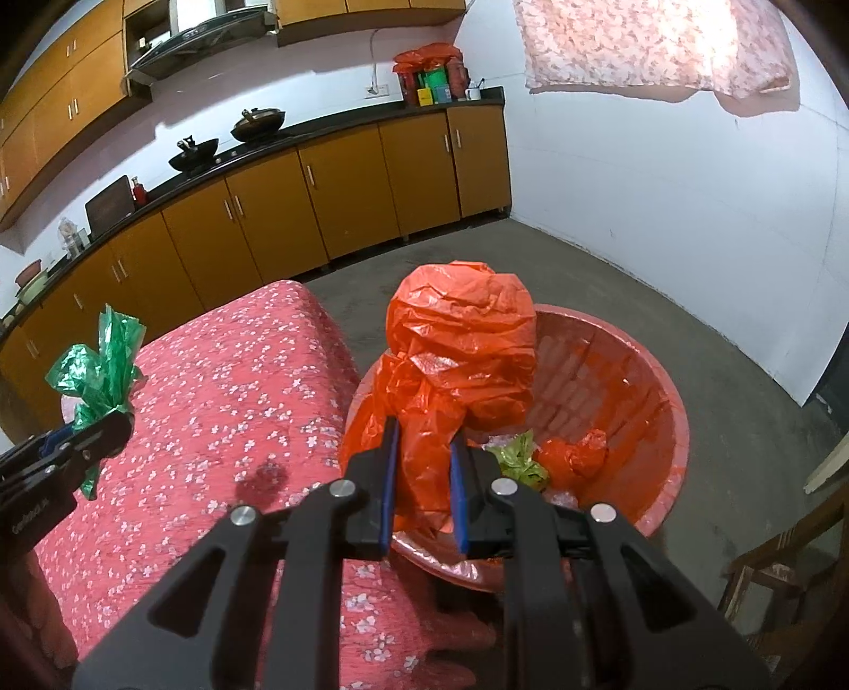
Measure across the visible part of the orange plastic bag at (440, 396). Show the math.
Real span: about 5.9 cm
Edge pixels: (375, 374), (519, 423)
Span in the image = sqrt((519 - 375)^2 + (423 - 374)^2) = 152 px
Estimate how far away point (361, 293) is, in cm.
144.1
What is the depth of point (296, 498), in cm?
19.9
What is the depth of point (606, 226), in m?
1.234
